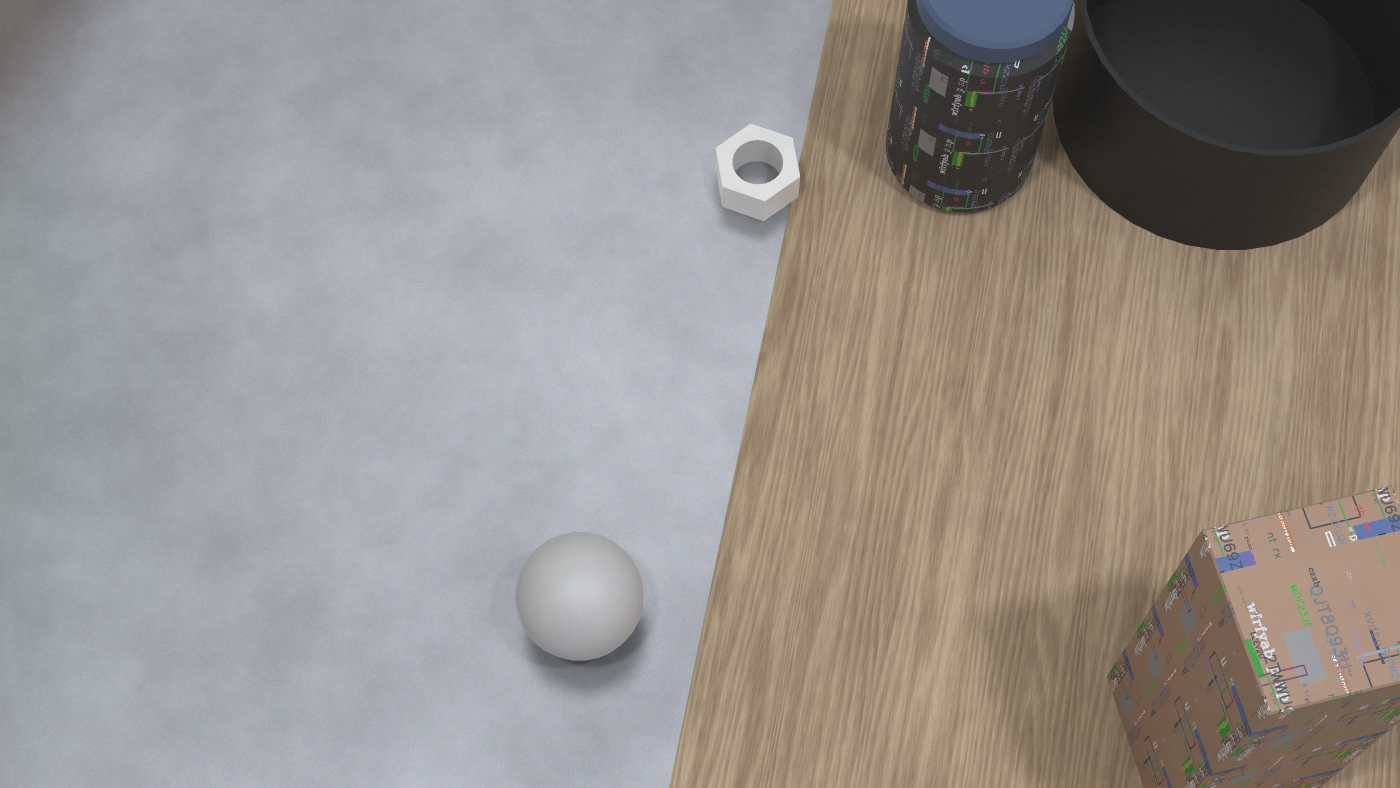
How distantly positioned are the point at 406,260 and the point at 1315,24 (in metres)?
0.481

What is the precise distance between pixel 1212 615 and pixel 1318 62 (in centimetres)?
40.6

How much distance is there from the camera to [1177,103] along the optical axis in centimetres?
103.1

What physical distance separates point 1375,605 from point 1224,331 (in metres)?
0.279

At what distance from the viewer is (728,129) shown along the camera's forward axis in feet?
3.382

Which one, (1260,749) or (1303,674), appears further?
(1260,749)

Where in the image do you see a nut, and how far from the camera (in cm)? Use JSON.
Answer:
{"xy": [762, 151], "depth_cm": 101.3}

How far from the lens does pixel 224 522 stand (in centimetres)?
94.6

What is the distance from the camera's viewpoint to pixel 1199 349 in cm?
98.0

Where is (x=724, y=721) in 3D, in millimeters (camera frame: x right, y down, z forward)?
(11, 146, 906)

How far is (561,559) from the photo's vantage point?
880 mm

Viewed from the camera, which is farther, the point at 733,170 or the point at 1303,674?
the point at 733,170

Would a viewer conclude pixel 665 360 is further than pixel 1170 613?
Yes

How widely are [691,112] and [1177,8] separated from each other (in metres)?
0.259

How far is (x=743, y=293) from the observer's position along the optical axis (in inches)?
39.11

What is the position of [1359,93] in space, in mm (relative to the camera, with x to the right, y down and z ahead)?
(335, -152, 1033)

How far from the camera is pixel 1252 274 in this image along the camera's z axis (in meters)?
0.996

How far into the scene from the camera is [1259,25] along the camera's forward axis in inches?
41.35
